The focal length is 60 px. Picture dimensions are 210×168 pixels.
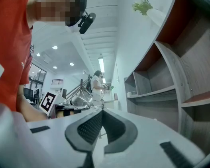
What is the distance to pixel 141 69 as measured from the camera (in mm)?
450

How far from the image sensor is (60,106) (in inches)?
5.20

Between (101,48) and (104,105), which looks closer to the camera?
(104,105)

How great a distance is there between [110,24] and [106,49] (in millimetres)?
1009

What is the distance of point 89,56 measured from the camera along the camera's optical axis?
246.4cm

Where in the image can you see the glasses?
[80, 99]

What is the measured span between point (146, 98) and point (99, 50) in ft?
7.67

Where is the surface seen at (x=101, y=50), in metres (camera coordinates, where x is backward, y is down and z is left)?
(-2.194, -1.350, 0.138)

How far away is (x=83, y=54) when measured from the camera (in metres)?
2.09

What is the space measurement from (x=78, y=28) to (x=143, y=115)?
7.485 feet

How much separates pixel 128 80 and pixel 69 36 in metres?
1.92

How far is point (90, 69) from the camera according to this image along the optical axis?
3.21 meters

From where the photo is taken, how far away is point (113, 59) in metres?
2.72

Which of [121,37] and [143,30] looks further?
[121,37]

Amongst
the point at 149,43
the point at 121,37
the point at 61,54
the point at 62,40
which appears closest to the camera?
the point at 149,43

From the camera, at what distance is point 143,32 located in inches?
15.16

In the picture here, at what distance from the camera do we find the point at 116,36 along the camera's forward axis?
1.44m

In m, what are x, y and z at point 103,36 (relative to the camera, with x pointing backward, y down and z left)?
(-1.587, -1.532, 0.027)
